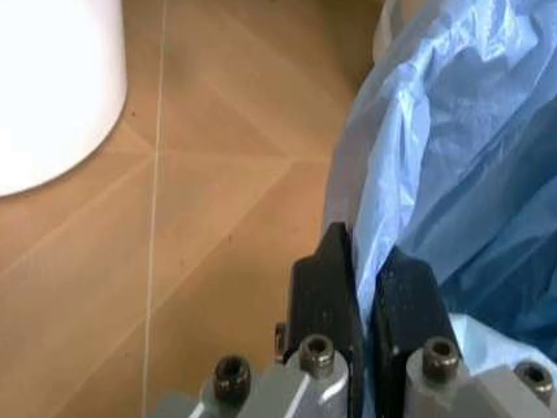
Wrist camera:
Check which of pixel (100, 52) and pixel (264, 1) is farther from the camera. pixel (264, 1)
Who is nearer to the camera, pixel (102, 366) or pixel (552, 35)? pixel (552, 35)
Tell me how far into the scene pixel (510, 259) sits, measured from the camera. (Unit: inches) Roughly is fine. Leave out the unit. 8
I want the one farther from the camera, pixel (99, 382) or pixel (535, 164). pixel (99, 382)
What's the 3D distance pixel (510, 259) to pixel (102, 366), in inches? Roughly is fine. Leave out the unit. 16
